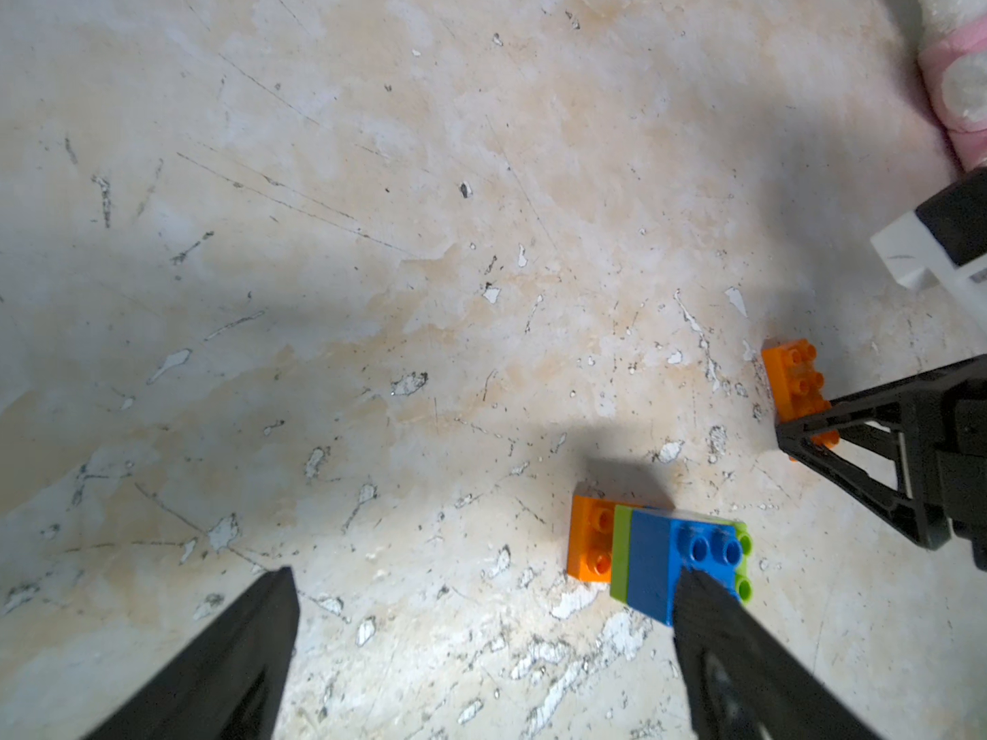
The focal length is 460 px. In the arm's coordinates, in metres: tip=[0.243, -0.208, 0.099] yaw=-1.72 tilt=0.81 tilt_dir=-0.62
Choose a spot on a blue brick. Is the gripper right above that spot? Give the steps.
Blue brick: pixel (671, 542)
Where the gripper would land: (392, 528)
Gap right in the image ≈ 0.080 m
Gap up in the image ≈ -0.002 m
Image right, in the arm's axes = (cos(yaw), sin(yaw)) = (cos(-1.72), sin(-1.72)) = (-0.149, -0.989)
Image up, in the arm's axes = (-sin(yaw), cos(yaw)) = (0.989, -0.149)
Move = gap right × image right + gap up × image up = 0.080 × (-0.149, -0.989) + (-0.002) × (0.989, -0.149) = (-0.014, -0.079) m
Goal = tip + move = (0.243, -0.208) + (-0.014, -0.079) = (0.229, -0.287) m
Length of the move = √((-0.014)² + (-0.079)²) = 0.080 m
Lined up (within 0.02 m)? 0.080 ≥ 0.02, so no
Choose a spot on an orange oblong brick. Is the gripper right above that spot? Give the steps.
Orange oblong brick: pixel (789, 361)
Where the gripper would land: (392, 528)
Gap right in the image ≈ 0.225 m
Gap up in the image ≈ 0.073 m
Image right, in the arm's axes = (cos(yaw), sin(yaw)) = (cos(-1.72), sin(-1.72)) = (-0.149, -0.989)
Image up, in the arm's axes = (-sin(yaw), cos(yaw)) = (0.989, -0.149)
Move = gap right × image right + gap up × image up = 0.225 × (-0.149, -0.989) + 0.073 × (0.989, -0.149) = (0.039, -0.233) m
Goal = tip + move = (0.243, -0.208) + (0.039, -0.233) = (0.282, -0.441) m
Length of the move = √(0.039² + (-0.233)²) = 0.236 m
Lined up (within 0.02 m)? 0.236 ≥ 0.02, so no
